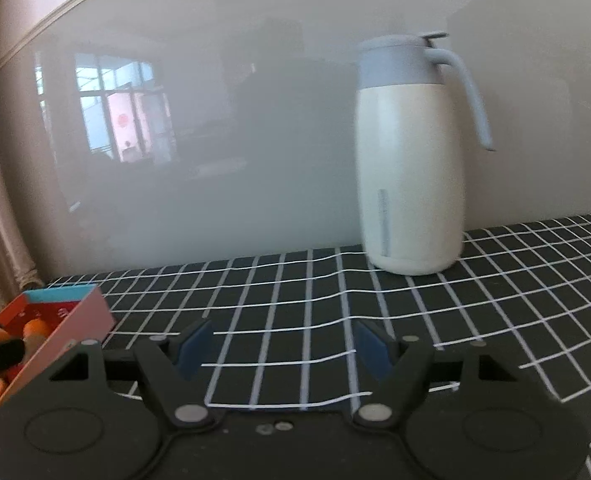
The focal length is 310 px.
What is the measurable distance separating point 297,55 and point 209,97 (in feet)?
0.47

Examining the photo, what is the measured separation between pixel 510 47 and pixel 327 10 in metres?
0.29

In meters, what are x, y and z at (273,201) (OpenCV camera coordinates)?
(-0.033, -0.057, 0.460)

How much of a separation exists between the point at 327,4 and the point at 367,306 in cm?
40.5

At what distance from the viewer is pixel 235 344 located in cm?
28.7

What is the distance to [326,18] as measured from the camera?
356 millimetres

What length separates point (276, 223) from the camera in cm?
47.2

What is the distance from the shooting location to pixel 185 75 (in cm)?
40.2

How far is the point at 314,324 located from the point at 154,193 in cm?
34.6

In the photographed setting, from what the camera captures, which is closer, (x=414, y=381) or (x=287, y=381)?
(x=414, y=381)

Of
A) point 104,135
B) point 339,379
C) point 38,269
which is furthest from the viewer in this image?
point 38,269

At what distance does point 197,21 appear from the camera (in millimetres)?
369

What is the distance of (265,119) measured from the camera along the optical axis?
419mm

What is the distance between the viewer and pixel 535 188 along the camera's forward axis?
403 mm

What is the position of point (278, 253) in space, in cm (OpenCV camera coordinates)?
(-2.7, 2.1, 48.5)

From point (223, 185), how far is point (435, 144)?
30.6 cm

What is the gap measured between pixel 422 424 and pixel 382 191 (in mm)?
295

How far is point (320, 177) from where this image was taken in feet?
1.45

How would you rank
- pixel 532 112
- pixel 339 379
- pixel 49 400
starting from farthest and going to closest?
1. pixel 532 112
2. pixel 339 379
3. pixel 49 400

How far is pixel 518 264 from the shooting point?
1.046 feet

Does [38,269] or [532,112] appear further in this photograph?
[38,269]

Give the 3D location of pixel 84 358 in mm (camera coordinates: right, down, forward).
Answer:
(-62, 34, 71)

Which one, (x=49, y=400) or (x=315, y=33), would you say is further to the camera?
(x=315, y=33)
